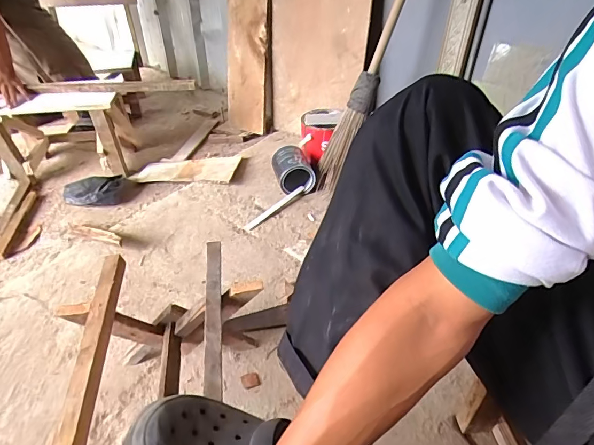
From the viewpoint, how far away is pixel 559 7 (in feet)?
3.266

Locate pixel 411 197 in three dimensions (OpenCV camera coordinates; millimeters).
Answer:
(116, -25, 411)

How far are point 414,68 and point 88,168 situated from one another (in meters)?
1.116

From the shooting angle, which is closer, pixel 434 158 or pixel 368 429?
pixel 368 429

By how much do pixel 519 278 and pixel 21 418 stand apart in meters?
0.841

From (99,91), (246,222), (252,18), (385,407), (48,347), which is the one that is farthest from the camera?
(252,18)

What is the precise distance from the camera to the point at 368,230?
0.427m

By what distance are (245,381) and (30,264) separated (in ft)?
2.281

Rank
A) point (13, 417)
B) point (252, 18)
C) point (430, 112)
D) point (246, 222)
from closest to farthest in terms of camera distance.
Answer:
point (430, 112) → point (13, 417) → point (246, 222) → point (252, 18)

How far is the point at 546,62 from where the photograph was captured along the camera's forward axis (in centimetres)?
103.3

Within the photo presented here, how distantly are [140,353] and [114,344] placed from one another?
0.083 meters

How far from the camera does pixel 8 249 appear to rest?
1115 mm

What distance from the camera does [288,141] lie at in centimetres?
152.0

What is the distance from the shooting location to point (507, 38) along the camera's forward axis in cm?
105.0

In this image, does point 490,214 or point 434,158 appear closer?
point 490,214

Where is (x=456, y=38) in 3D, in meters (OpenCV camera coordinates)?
(0.427, -0.492, 1.086)

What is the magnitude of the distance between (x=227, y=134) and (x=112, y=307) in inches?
40.18

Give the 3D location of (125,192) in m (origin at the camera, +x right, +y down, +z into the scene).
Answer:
(-0.533, -0.092, 1.259)

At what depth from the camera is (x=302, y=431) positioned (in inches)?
13.18

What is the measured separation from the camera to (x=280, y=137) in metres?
1.545

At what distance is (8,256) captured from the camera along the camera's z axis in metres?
1.097

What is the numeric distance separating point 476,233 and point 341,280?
0.618 ft

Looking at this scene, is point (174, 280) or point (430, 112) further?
point (174, 280)
